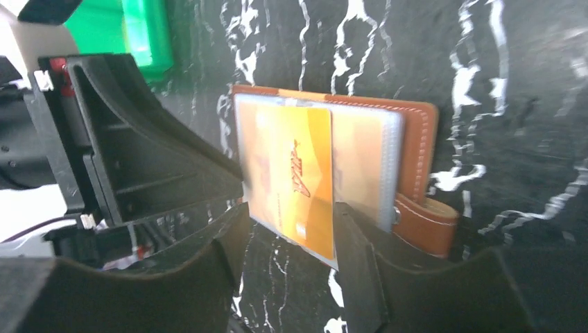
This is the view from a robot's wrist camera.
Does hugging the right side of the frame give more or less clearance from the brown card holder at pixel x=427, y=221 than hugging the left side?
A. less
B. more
A

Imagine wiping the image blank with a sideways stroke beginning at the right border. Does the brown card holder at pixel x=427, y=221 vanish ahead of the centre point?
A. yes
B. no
A

